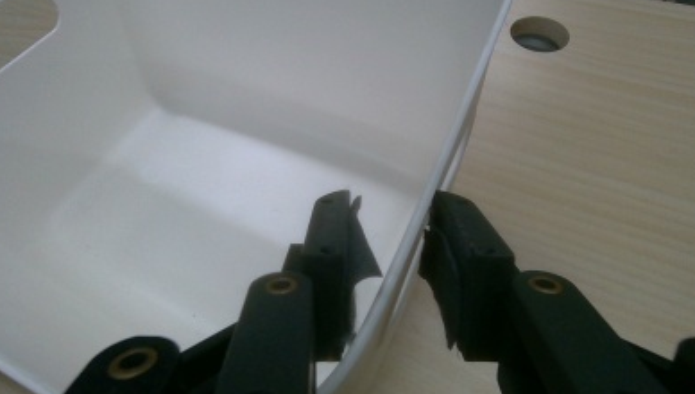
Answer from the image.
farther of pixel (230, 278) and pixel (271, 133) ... pixel (271, 133)
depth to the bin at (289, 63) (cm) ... 24.6
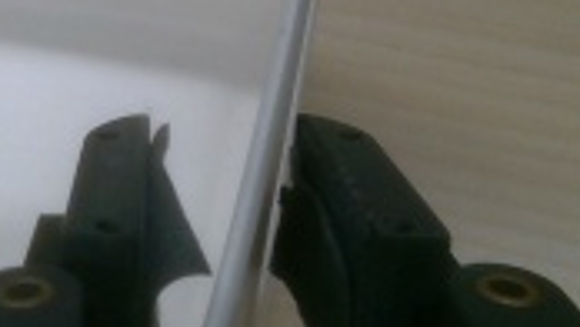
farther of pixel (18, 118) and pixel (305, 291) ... pixel (18, 118)
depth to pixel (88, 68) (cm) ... 24.8
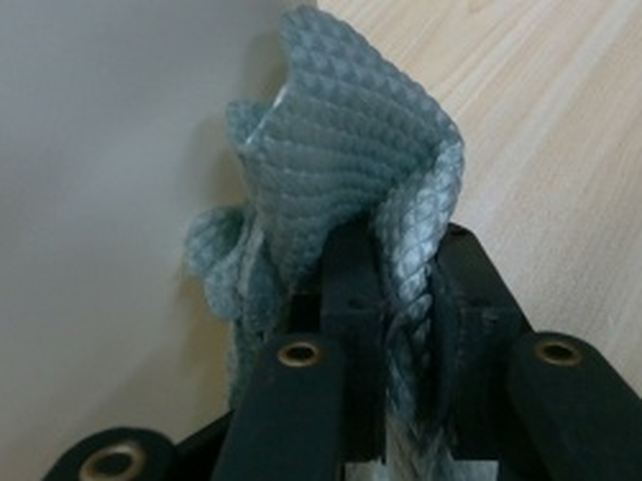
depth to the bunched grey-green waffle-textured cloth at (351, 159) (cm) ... 9.5
